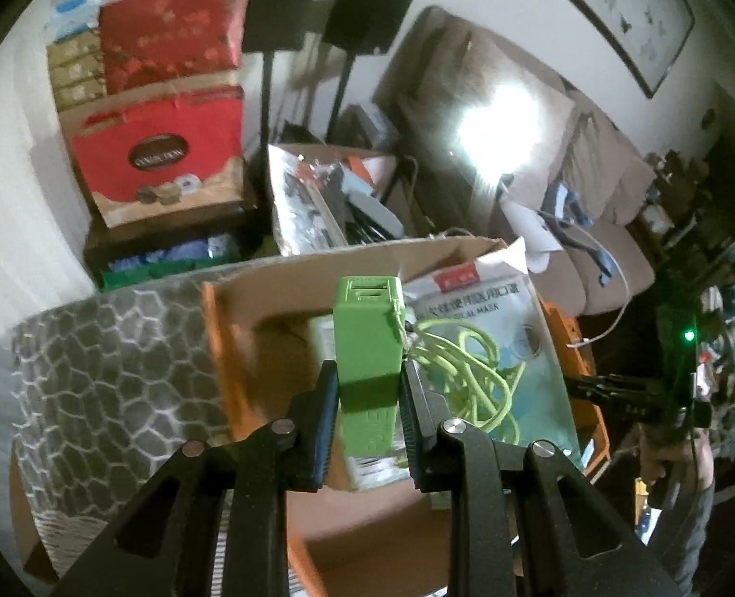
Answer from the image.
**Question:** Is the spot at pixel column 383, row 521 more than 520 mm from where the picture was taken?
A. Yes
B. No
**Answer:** B.

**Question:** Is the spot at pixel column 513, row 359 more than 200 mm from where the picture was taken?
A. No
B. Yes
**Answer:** B.

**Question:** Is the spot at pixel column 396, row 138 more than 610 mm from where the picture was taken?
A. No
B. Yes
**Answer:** B.

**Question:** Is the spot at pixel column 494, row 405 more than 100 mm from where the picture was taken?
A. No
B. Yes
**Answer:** B.

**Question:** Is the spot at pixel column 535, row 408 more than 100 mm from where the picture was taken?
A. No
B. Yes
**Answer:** B.

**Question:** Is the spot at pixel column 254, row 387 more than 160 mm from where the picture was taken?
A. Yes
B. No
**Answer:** A.

